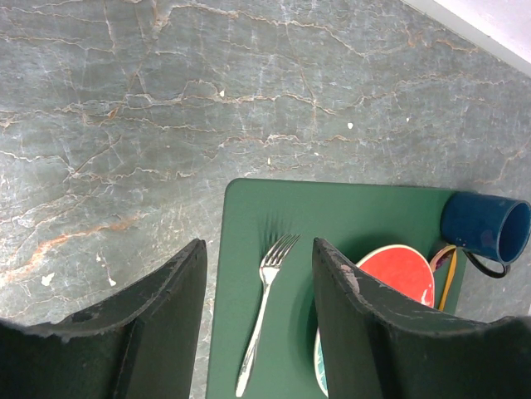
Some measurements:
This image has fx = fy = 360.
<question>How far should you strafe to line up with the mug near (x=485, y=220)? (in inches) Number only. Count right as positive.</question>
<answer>11.7</answer>
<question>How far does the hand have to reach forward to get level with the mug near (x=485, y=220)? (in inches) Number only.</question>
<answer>7.7</answer>
